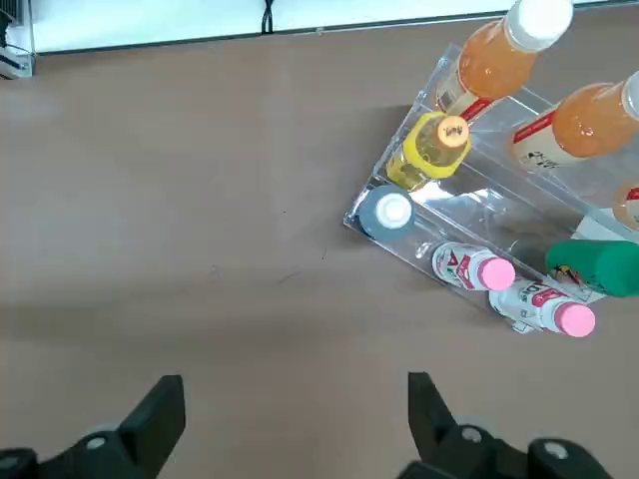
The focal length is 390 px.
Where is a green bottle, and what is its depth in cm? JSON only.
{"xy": [606, 264], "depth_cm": 43.2}
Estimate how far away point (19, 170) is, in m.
0.674
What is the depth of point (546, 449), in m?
0.090
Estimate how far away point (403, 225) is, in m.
0.436
